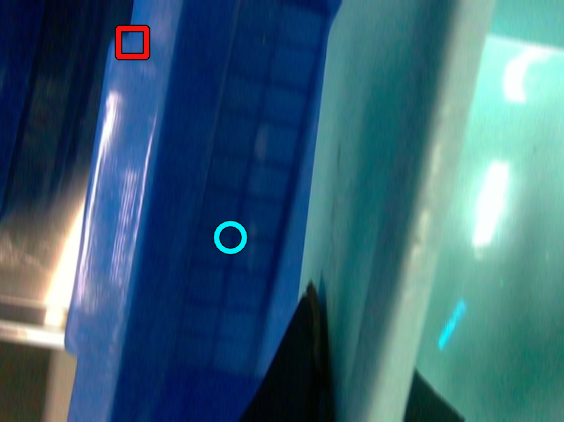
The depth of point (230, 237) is 33.3 cm.
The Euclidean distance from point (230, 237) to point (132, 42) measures 20.9 cm.
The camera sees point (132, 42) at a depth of 14.1 cm.
